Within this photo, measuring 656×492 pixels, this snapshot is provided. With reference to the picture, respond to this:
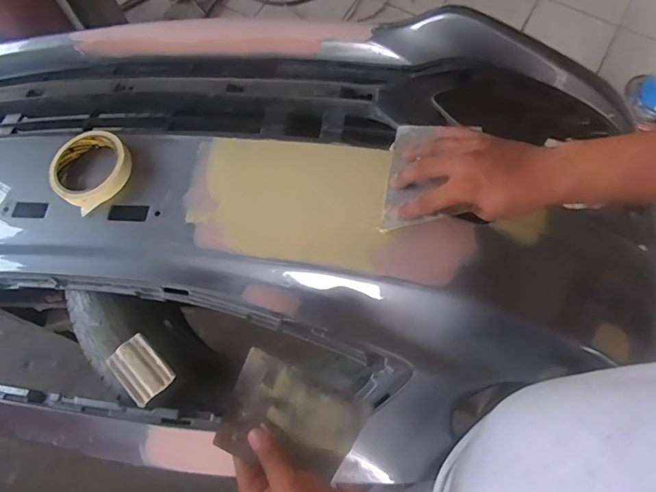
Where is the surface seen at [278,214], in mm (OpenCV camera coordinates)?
(-57, -36, 541)

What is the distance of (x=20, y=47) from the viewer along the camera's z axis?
747 mm

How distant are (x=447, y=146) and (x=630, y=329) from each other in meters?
0.340

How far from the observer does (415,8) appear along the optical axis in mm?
1933

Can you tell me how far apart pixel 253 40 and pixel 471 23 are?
29.7 centimetres

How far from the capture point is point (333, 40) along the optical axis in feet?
2.100

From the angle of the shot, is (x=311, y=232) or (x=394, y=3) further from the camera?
(x=394, y=3)

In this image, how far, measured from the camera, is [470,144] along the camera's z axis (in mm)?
466

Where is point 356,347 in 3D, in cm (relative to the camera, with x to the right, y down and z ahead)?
(3.1, 11.0, 51.1)

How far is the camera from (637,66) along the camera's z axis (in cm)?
187.8

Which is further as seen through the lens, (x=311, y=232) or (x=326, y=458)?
(x=311, y=232)

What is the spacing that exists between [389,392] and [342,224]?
19.1cm

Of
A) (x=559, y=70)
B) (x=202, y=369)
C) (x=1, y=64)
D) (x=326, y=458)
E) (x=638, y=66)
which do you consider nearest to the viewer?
(x=326, y=458)

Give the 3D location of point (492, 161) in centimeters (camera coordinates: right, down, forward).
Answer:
(15.6, -8.0, 44.8)

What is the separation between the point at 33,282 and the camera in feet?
1.915

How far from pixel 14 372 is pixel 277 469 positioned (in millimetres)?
1503

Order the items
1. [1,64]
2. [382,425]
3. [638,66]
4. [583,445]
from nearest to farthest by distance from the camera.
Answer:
[583,445]
[382,425]
[1,64]
[638,66]

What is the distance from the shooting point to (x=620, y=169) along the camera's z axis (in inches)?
15.37

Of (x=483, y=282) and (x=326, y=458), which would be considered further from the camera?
(x=483, y=282)

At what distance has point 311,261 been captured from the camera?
518mm

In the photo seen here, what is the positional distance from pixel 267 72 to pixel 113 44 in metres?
0.242

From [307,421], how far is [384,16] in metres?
1.904

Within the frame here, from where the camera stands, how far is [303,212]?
1.781 ft
